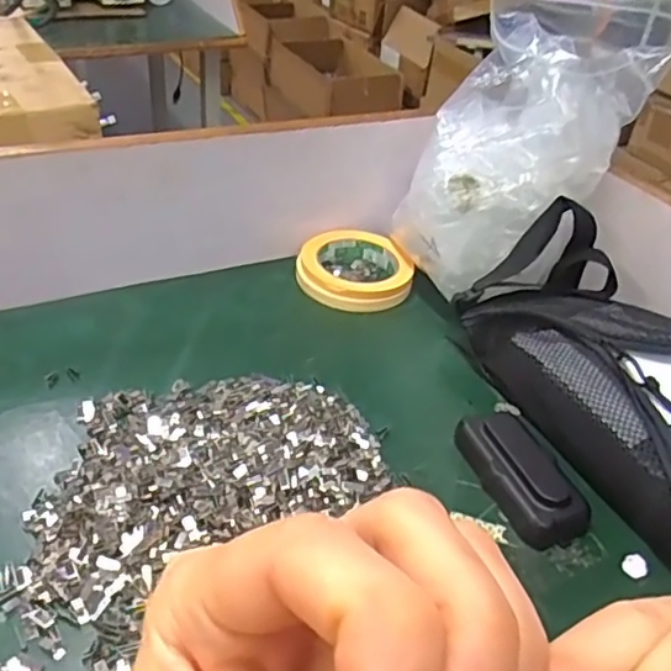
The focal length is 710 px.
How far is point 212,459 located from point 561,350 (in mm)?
265

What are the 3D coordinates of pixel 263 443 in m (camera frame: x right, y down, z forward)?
(-0.047, 0.071, 0.463)

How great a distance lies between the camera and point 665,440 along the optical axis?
1.432 feet

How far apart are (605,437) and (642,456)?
29 millimetres

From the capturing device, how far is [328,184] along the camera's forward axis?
67.6cm

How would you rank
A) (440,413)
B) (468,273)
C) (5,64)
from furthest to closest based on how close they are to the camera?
(5,64) → (468,273) → (440,413)

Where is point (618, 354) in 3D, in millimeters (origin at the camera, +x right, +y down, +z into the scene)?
(199, 13, 496)

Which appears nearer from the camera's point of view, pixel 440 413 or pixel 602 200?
pixel 440 413

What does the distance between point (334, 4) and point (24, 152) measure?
223.2cm

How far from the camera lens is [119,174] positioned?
22.48 inches

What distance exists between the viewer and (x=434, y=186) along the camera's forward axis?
0.595 metres

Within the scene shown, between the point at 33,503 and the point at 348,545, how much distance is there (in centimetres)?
37.6

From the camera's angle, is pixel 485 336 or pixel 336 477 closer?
pixel 336 477

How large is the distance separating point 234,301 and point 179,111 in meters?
1.223

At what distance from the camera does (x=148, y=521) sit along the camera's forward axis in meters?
0.412

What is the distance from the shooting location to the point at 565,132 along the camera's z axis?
1.711 ft

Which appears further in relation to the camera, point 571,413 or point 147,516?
point 571,413

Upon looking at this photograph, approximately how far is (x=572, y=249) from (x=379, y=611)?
1.808 ft

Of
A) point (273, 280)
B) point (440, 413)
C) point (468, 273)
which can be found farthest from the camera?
point (273, 280)

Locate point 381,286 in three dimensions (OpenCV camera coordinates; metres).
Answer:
(0.042, -0.044, 0.640)

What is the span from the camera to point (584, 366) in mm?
503

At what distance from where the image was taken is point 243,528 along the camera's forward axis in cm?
41.5

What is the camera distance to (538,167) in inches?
21.89
